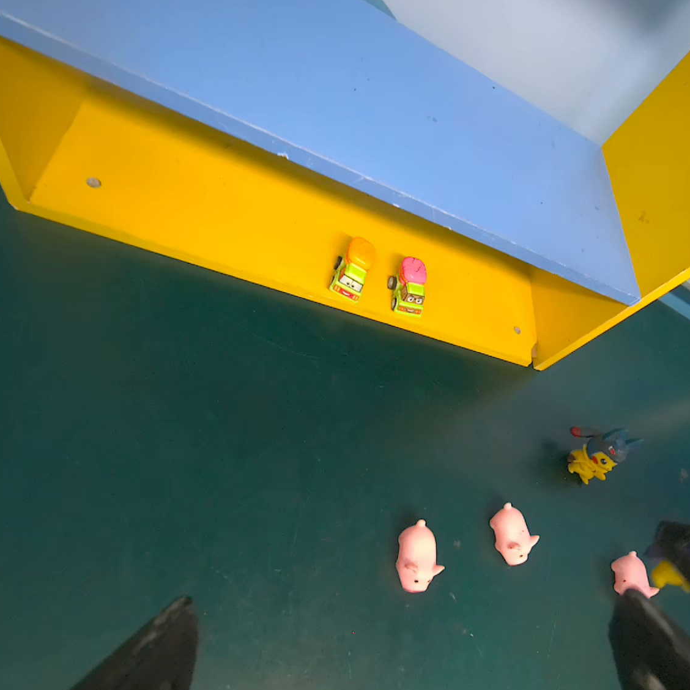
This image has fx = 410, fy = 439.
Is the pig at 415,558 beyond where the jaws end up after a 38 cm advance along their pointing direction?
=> nope
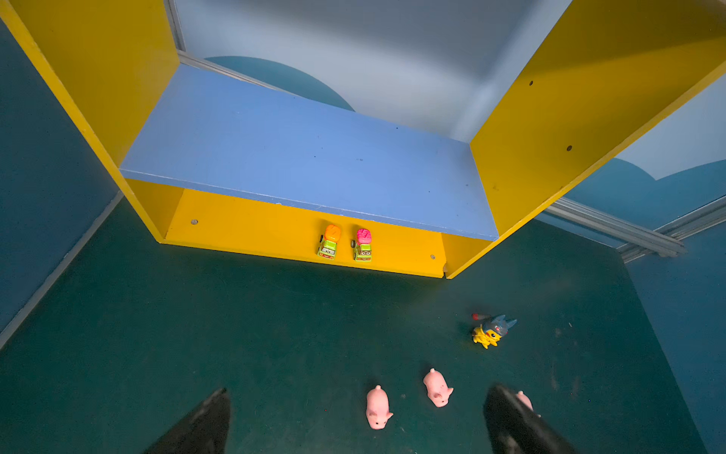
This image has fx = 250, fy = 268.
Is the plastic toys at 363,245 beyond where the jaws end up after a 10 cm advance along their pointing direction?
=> yep
